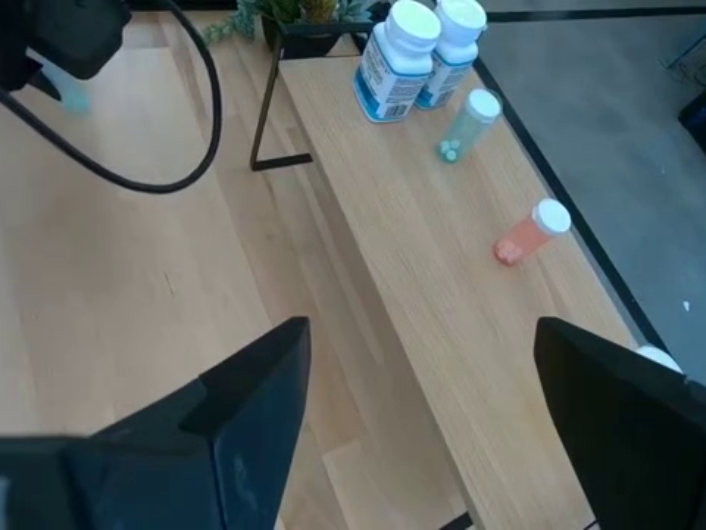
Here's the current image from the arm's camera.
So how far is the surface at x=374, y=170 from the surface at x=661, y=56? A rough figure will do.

327 cm

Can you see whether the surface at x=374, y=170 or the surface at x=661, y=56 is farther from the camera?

the surface at x=661, y=56

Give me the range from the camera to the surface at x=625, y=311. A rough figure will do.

182 cm

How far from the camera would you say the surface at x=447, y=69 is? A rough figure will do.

37 cm

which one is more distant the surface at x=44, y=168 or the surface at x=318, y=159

the surface at x=44, y=168

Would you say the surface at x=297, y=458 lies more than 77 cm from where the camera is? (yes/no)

no

